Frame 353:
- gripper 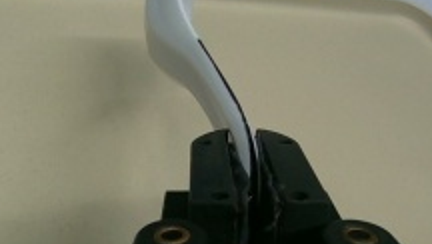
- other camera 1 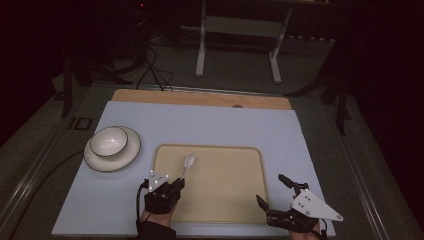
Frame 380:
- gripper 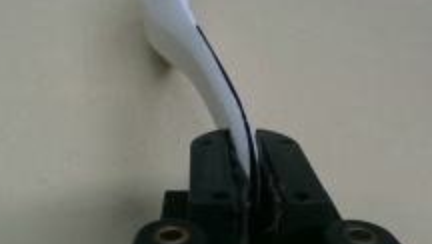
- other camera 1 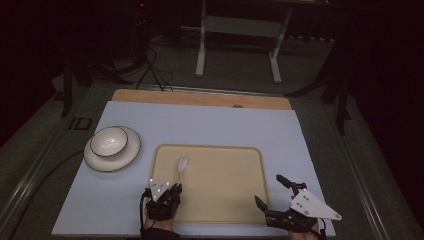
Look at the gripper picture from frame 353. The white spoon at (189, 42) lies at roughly twelve centimetres from the camera.
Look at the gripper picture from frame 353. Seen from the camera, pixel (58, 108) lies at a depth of eighteen centimetres.
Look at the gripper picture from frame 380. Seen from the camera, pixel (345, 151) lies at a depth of seventeen centimetres.
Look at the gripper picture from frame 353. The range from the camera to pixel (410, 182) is twenty-three centimetres.
